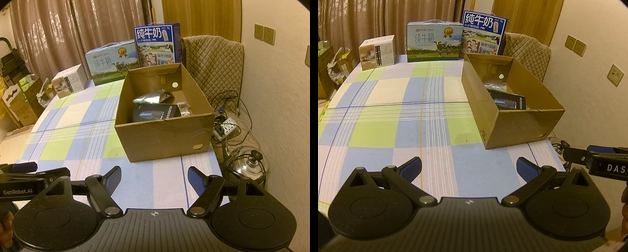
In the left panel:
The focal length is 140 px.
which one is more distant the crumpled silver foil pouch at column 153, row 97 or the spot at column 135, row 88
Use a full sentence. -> Given the crumpled silver foil pouch at column 153, row 97 and the spot at column 135, row 88, the farther one from the lens is the spot at column 135, row 88.
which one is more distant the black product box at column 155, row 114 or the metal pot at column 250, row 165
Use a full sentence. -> Given the black product box at column 155, row 114 and the metal pot at column 250, row 165, the farther one from the lens is the metal pot.
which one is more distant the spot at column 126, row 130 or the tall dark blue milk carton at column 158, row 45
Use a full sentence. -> Given the spot at column 126, row 130 and the tall dark blue milk carton at column 158, row 45, the farther one from the lens is the tall dark blue milk carton at column 158, row 45.
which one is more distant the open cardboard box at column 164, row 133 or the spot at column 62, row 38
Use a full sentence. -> Given the open cardboard box at column 164, row 133 and the spot at column 62, row 38, the farther one from the lens is the spot at column 62, row 38.
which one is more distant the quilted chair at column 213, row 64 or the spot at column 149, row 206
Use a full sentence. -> Given the quilted chair at column 213, row 64 and the spot at column 149, row 206, the farther one from the lens is the quilted chair at column 213, row 64.
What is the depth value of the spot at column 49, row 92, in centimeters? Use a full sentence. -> The spot at column 49, row 92 has a depth from the camera of 105.2 centimeters.
